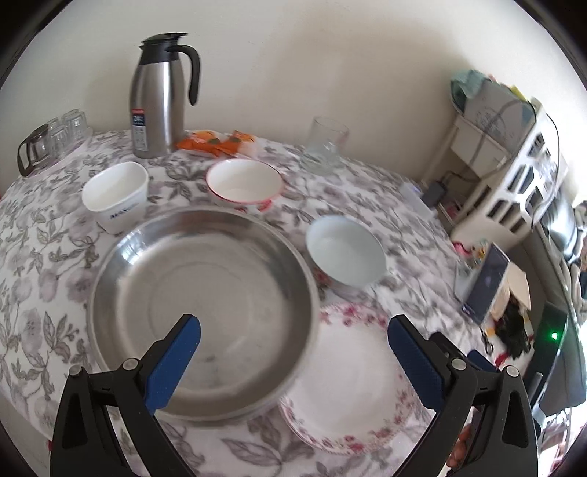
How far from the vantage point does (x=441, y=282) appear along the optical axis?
36.5 cm

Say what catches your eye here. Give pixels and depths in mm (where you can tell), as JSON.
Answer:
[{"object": "steel thermos jug", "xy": [160, 95], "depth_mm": 299}, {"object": "pale blue bowl", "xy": [345, 251], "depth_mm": 318}, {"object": "large steel plate", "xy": [206, 305], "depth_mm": 220}, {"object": "strawberry bowl", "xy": [244, 184], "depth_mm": 368}, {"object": "glass mug", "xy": [327, 145]}, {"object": "square white bowl", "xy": [116, 195], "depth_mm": 292}]

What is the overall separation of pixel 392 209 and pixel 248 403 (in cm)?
47.4

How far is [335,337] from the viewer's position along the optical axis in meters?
0.256

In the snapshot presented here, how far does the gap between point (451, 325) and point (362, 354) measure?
8.00 inches

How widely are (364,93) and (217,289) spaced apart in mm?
584

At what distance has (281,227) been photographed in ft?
1.152

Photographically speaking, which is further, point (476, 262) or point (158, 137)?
point (476, 262)

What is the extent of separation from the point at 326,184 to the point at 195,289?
13.05 inches

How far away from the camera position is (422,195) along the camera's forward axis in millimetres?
514

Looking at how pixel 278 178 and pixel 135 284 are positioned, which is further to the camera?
pixel 278 178

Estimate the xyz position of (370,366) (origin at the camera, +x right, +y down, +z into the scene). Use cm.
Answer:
(9.6, 14.1, 24.2)

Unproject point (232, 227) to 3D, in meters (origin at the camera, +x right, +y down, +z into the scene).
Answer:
(-0.074, -0.030, 0.266)

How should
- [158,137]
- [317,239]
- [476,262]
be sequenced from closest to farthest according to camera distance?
[317,239] < [158,137] < [476,262]

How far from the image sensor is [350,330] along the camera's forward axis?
0.265 metres

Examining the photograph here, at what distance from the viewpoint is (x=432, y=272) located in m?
0.378

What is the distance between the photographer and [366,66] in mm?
404

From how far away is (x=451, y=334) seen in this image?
30.2cm
